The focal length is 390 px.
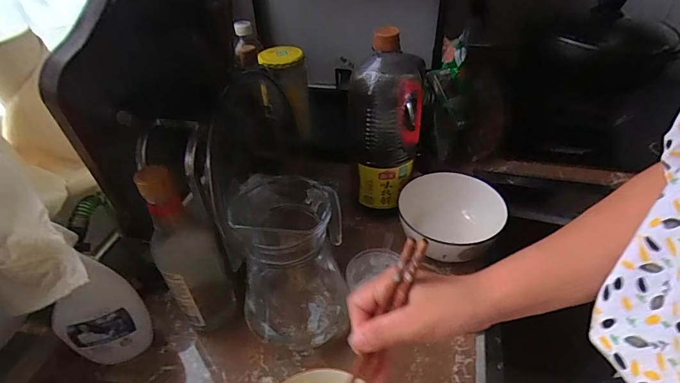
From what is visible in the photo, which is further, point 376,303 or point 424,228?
point 424,228

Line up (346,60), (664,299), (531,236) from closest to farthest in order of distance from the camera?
(664,299), (531,236), (346,60)

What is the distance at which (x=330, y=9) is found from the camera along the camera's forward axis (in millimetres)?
729

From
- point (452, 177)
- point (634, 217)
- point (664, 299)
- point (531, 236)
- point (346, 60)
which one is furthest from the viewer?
point (346, 60)

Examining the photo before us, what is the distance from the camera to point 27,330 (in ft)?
1.39

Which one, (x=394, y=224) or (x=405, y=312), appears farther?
(x=394, y=224)

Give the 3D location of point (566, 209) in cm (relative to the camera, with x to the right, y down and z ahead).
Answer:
(43.2, 3.4, 74.8)

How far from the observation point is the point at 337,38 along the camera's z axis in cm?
83.4

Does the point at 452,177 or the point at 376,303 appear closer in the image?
the point at 376,303

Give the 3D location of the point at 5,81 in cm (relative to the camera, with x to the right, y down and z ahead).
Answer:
(-37.8, -12.5, 44.3)

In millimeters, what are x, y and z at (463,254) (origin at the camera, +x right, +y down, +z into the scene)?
(166, 85, 527)

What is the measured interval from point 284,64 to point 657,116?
73.7 cm

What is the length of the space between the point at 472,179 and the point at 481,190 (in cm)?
2.5

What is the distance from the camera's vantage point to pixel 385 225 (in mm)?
646

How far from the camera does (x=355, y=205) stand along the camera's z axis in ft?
2.28

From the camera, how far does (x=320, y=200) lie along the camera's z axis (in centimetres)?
45.0

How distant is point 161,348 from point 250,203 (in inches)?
9.10

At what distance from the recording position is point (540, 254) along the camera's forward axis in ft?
1.03

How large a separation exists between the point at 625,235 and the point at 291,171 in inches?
20.90

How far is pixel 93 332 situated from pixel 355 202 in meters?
0.42

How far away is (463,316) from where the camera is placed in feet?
0.97

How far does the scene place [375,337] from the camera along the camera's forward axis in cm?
31.0
